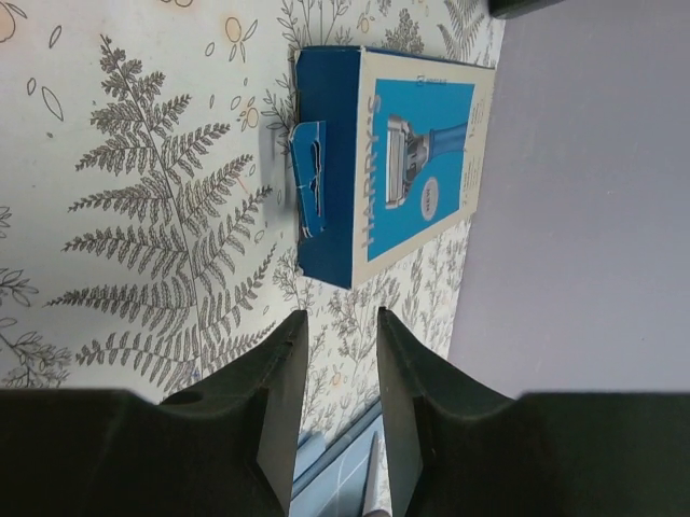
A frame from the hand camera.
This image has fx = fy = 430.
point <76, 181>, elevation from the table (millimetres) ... 0
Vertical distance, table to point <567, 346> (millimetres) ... 123
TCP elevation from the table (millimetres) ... 67
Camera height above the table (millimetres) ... 141
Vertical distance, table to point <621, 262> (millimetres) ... 150
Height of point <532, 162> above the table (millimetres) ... 50
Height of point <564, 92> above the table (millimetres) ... 66
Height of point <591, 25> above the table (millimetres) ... 77
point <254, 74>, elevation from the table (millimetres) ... 0
